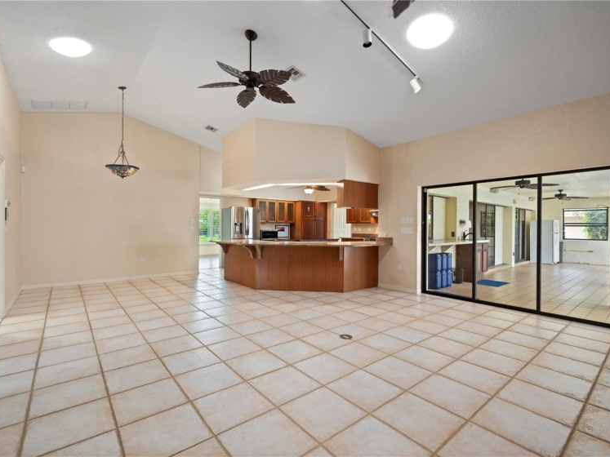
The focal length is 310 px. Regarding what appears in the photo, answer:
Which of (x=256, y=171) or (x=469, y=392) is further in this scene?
(x=256, y=171)

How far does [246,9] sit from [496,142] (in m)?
3.85

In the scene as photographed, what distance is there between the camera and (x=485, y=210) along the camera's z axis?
6.77m

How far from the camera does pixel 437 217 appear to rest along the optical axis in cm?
670

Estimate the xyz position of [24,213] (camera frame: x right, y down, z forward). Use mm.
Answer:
(-5269, -286, 5794)

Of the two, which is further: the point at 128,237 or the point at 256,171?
the point at 128,237

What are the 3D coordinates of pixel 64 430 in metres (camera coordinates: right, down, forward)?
(-1.43, 1.20, 1.84)

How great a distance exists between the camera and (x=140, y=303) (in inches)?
190

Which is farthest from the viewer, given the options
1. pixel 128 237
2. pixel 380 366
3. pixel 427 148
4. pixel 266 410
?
pixel 128 237

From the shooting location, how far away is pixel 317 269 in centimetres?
578

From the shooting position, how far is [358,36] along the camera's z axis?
3.29 m

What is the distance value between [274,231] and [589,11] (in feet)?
25.3

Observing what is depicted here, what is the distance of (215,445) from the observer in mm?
1719

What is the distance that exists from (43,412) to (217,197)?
7031mm

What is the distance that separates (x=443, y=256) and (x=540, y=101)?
3075mm

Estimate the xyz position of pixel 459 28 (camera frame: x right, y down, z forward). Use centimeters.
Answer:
(147, -192, 298)

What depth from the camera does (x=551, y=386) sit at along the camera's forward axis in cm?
241

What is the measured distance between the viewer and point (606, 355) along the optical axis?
2995 mm

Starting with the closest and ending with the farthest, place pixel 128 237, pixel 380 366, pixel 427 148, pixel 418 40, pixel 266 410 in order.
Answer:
pixel 266 410 < pixel 380 366 < pixel 418 40 < pixel 427 148 < pixel 128 237

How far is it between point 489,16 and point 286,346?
362 cm

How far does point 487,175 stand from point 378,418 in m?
4.11

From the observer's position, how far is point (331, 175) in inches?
220

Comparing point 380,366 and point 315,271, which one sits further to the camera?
point 315,271
